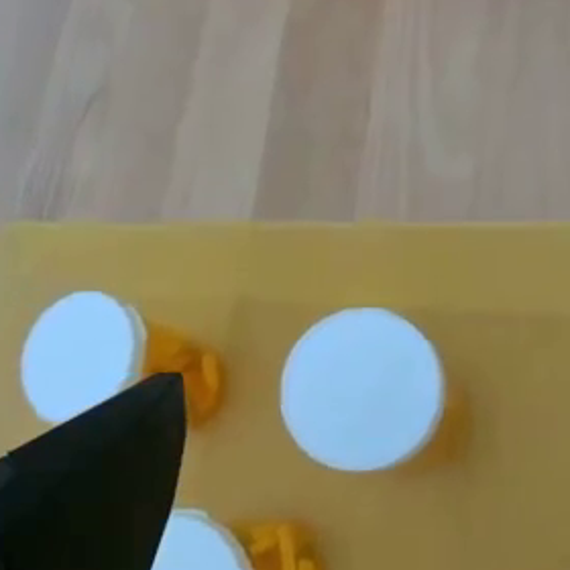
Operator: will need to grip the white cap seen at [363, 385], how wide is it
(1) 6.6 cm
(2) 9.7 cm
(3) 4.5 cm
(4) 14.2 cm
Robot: 3
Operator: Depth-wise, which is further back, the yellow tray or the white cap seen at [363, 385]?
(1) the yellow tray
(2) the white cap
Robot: 1
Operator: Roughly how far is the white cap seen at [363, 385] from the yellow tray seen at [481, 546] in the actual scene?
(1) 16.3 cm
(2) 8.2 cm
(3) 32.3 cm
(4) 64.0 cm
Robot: 2
